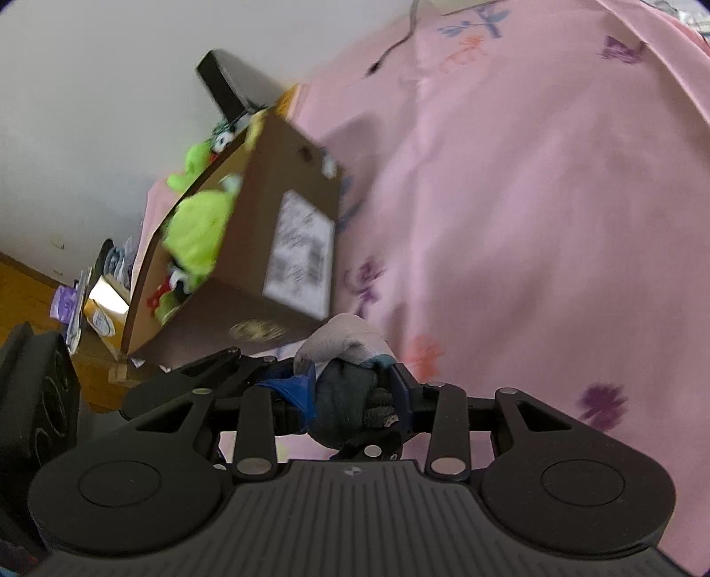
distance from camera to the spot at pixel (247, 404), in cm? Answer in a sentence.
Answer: The spot at pixel (247, 404) sits about 8.0 cm away.
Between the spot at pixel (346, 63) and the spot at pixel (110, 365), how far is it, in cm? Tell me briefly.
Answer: Looks like 143.4 cm.
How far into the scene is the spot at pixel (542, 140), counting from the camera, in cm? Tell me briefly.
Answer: About 19.9 cm.
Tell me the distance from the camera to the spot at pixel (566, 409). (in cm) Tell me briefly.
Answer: Looks like 13.8 cm.
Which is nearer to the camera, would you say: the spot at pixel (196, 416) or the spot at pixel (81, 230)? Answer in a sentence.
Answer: The spot at pixel (196, 416) sits closer.
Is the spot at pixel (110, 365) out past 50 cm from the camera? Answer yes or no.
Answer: Yes.
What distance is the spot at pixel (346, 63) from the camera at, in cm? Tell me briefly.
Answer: Maybe 49.3 cm.
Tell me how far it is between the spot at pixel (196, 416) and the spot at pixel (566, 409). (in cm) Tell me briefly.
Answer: 16.7 cm
